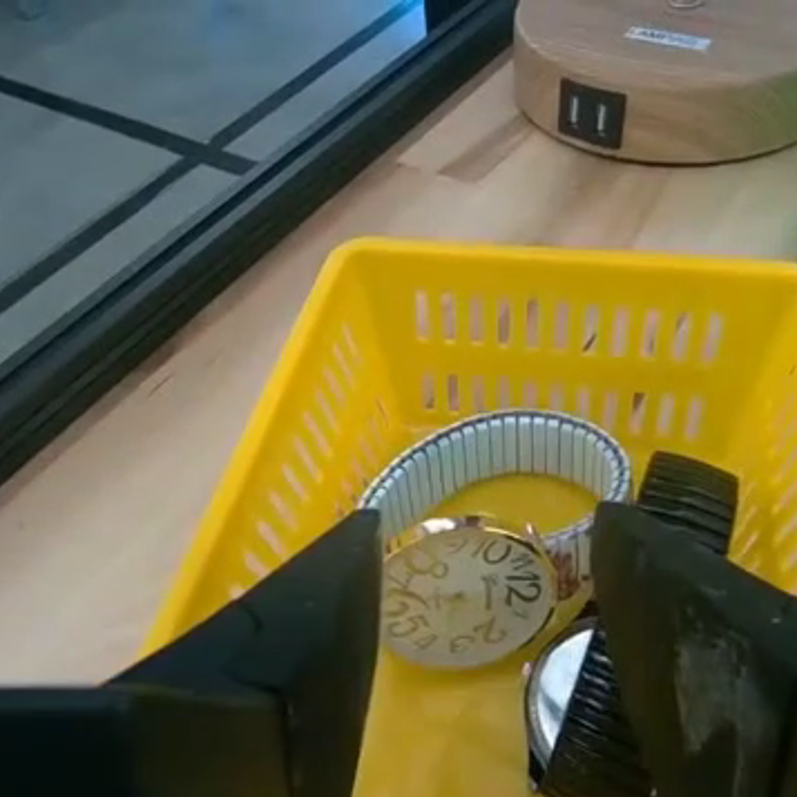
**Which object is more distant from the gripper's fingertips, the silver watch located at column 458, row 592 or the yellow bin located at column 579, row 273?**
The yellow bin

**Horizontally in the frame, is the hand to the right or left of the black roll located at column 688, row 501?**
Left

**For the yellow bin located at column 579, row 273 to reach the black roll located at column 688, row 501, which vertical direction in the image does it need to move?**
Down

